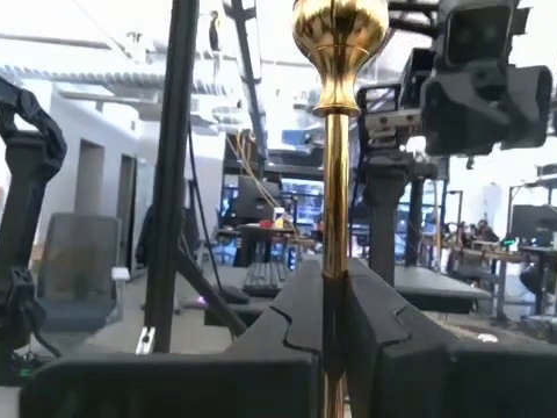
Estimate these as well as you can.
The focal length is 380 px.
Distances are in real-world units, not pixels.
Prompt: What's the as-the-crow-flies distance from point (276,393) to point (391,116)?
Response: ~31.0 cm

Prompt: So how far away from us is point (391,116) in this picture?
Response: ~31.5 cm

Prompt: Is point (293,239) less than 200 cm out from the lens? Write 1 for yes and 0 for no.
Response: 0

